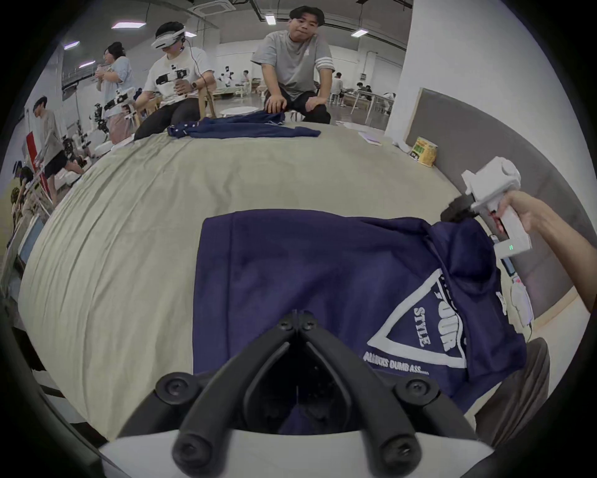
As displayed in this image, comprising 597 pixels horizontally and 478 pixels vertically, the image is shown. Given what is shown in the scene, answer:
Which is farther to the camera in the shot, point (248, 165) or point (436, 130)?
point (436, 130)

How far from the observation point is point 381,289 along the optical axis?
21.3cm

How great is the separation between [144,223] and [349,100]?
6.95 meters

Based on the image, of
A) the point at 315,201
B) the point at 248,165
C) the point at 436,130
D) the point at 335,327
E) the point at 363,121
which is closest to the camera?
the point at 335,327

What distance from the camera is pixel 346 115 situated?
3.88 metres

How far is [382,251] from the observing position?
0.825 ft

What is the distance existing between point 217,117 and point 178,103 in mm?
331

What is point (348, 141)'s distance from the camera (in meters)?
0.61

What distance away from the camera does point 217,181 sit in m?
0.35

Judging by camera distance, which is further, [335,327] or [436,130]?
[436,130]

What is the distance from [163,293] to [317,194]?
1.045 feet

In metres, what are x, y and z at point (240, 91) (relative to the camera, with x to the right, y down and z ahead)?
(-2.252, -5.662, 4.990)

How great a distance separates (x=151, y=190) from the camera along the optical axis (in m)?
0.32

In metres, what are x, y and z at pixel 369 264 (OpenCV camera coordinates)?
(0.100, 0.034, 0.235)

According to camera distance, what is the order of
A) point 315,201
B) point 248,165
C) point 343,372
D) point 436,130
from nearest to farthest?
point 343,372 < point 315,201 < point 248,165 < point 436,130

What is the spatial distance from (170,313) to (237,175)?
12.16 inches

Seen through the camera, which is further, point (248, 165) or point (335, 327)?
point (248, 165)

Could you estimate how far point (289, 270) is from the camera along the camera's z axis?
0.22 meters

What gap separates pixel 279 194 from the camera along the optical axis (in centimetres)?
33.5

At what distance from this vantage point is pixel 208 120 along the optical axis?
0.59 metres

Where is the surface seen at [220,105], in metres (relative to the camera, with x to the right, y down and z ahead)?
(-2.477, -4.274, 4.200)

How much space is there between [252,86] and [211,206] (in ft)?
26.06

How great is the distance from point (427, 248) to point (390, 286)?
5.38 inches
